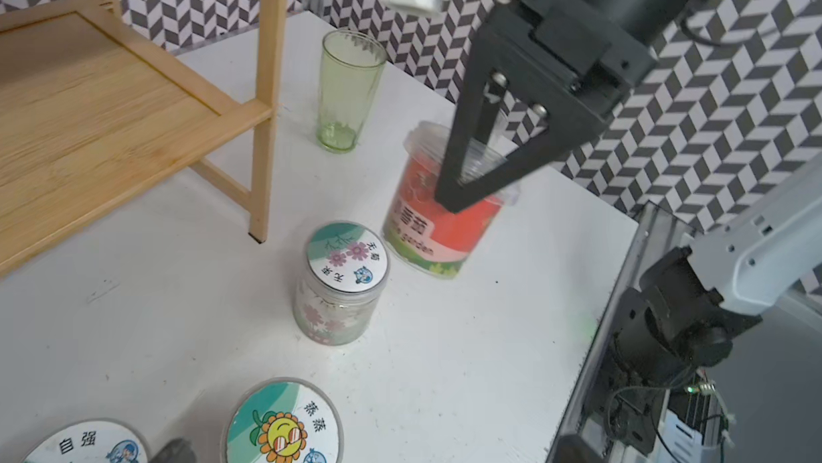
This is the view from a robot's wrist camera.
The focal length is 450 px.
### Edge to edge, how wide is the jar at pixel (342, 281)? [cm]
7.4cm

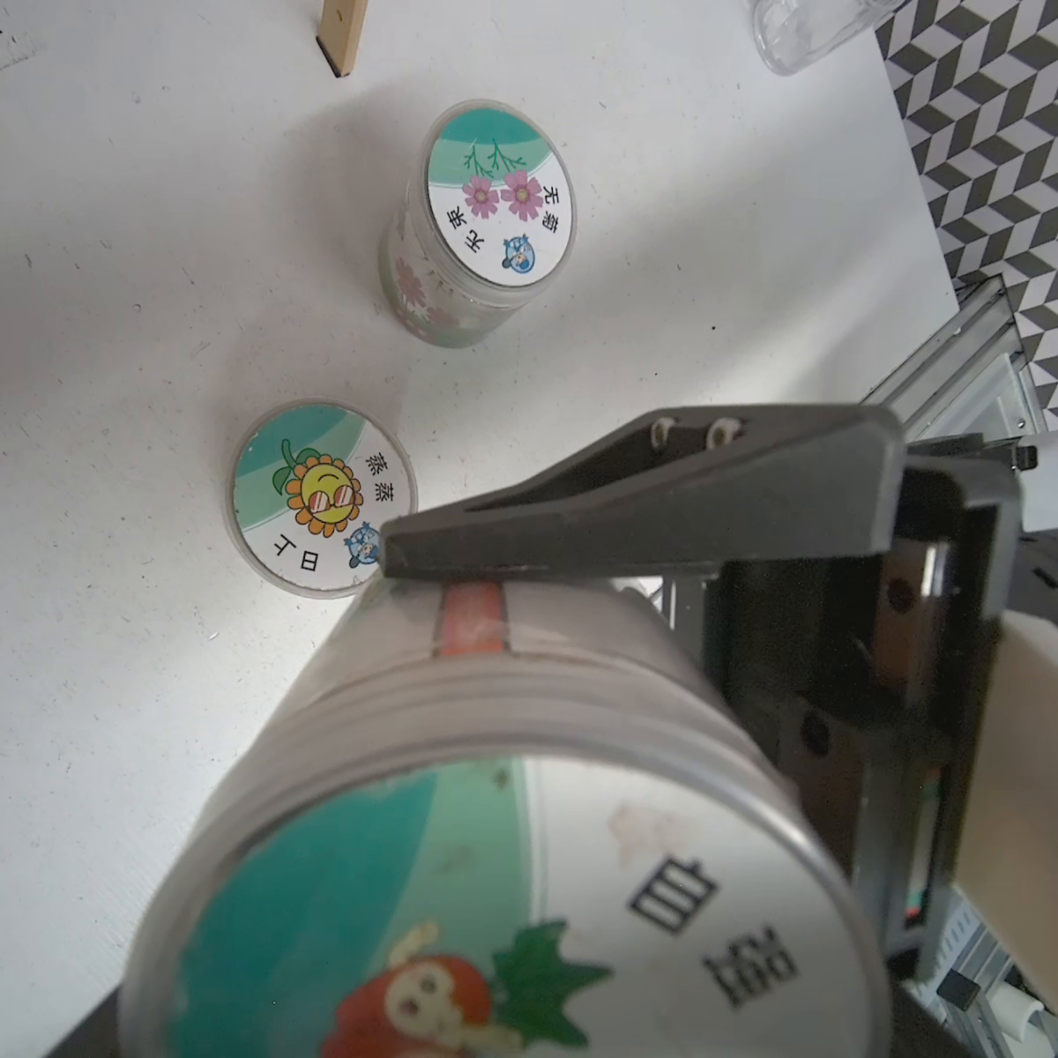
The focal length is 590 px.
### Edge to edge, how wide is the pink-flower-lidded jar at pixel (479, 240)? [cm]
8.2cm

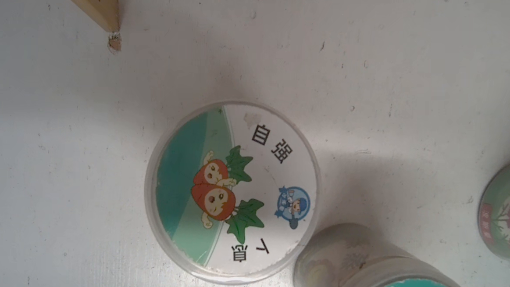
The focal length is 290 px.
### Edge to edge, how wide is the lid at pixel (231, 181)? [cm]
7.9cm

